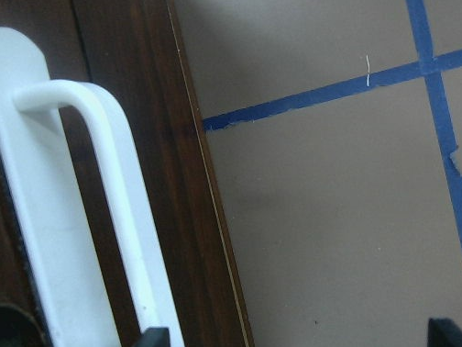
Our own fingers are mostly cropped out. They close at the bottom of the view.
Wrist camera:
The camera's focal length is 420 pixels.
For alignment with the handle seen at (25,101), how should the TCP move sideways and vertically in the tool frame?
A. left: 3.5 inches and up: 3.3 inches B. right: 3.5 inches and up: 3.3 inches C. right: 3.5 inches and down: 3.3 inches D. left: 3.5 inches and down: 3.3 inches
A.
